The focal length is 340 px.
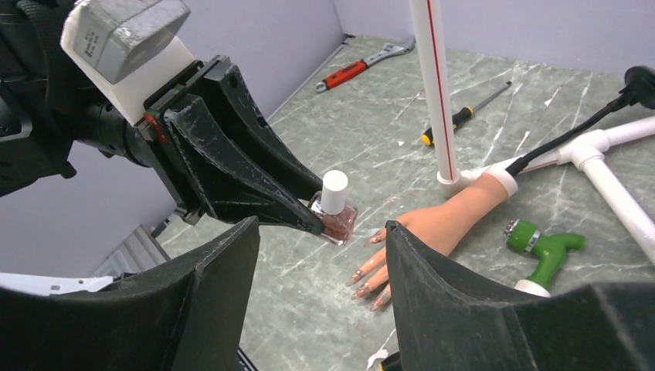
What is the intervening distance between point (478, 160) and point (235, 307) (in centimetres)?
51.4

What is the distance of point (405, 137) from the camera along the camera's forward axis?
0.626m

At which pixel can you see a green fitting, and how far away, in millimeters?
(547, 249), 411 millimeters

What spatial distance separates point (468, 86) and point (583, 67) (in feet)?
0.612

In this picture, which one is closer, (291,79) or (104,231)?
(104,231)

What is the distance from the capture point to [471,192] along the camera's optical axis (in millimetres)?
456

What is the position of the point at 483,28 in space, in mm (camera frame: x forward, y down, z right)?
(646, -302, 291)

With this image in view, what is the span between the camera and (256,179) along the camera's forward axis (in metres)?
0.216

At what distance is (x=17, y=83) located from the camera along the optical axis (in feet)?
0.678

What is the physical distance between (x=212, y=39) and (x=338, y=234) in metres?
0.612

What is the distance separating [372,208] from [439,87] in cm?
25.9

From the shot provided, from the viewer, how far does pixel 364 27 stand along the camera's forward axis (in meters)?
0.860

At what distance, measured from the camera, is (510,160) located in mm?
494

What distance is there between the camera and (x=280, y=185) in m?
0.249

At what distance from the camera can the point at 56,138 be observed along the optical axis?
0.238 meters

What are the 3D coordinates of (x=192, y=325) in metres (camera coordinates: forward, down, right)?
(0.082, 0.035, -0.035)

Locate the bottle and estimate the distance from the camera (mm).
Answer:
(337, 214), 231 mm

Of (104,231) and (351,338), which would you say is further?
(104,231)

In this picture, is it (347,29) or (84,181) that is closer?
(84,181)
